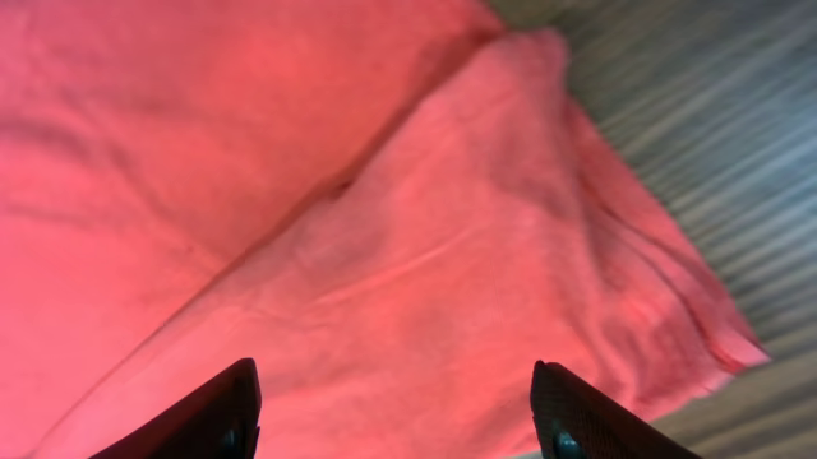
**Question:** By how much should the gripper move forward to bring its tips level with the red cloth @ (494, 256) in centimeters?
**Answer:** 7.8 centimetres

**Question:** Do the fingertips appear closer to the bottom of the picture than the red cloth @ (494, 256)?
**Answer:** yes

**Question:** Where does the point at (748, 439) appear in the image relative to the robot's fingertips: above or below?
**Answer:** below

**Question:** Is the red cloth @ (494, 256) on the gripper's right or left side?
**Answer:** right

